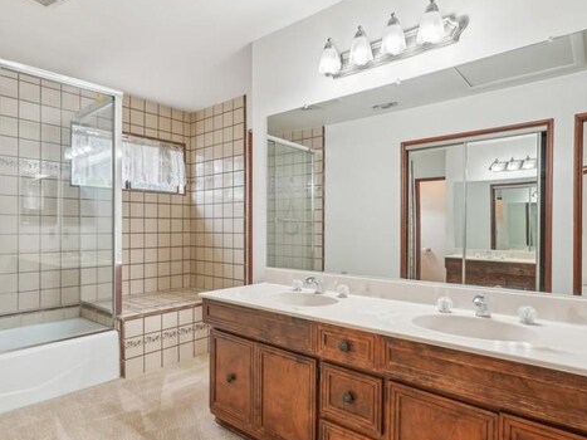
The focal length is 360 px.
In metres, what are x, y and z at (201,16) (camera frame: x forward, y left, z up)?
(2.22, 0.56, 1.23)

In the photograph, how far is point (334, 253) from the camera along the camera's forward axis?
7.15 ft

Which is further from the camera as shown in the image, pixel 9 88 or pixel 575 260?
pixel 9 88

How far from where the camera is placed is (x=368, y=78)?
2023 millimetres

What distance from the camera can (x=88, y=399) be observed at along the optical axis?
2354 mm

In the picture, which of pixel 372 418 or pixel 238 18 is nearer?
pixel 372 418

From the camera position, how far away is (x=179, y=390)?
2.51 meters

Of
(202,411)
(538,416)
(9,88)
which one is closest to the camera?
(538,416)

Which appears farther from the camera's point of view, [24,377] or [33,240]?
[33,240]

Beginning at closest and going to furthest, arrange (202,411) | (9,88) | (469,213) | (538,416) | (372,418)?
1. (538,416)
2. (372,418)
3. (469,213)
4. (202,411)
5. (9,88)

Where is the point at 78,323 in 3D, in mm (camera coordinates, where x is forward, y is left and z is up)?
(2860, 1761, -849)

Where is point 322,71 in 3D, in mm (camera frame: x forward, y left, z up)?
(2094, -160, 844)

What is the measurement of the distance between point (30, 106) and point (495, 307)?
3.45 metres

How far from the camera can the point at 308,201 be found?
231cm

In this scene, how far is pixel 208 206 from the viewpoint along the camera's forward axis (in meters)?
3.77

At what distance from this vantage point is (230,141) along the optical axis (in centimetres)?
358

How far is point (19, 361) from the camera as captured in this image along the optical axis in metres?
2.24

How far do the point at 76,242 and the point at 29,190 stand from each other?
53 centimetres

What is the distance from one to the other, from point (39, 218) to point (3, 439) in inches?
64.9

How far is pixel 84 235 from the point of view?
9.93ft

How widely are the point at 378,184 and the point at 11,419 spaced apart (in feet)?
8.47

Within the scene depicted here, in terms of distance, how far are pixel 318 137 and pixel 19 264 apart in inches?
99.1

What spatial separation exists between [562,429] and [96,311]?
3043 millimetres
